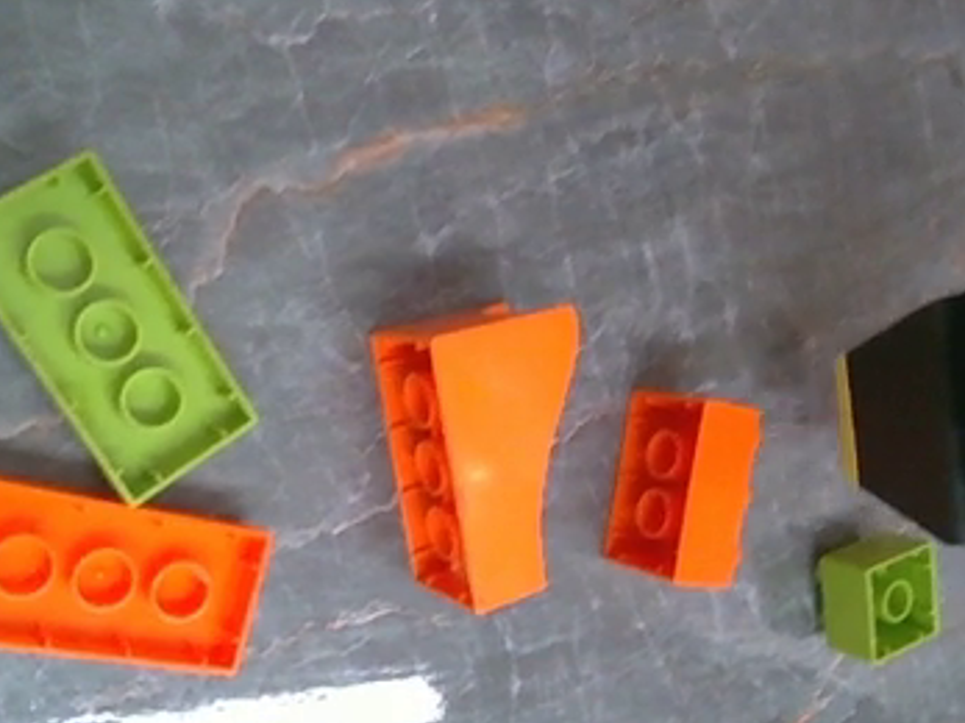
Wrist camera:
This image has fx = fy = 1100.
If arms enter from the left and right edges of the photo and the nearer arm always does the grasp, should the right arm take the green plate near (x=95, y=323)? No
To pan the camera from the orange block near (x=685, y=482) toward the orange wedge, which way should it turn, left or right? Left
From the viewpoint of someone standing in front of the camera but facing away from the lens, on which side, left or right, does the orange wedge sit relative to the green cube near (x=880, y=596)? Left
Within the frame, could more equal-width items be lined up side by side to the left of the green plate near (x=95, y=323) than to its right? No
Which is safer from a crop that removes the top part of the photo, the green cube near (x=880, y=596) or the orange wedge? The green cube
